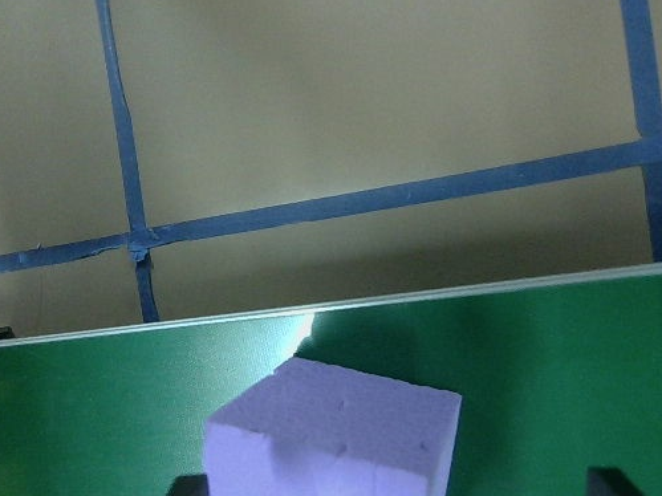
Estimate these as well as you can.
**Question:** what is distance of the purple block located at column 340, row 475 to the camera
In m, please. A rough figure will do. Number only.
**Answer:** 0.17

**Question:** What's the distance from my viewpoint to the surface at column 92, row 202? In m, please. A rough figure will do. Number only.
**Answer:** 0.33

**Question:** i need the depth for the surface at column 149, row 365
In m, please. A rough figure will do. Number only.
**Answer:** 0.24

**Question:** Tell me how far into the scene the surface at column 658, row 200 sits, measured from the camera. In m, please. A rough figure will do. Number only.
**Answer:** 0.24

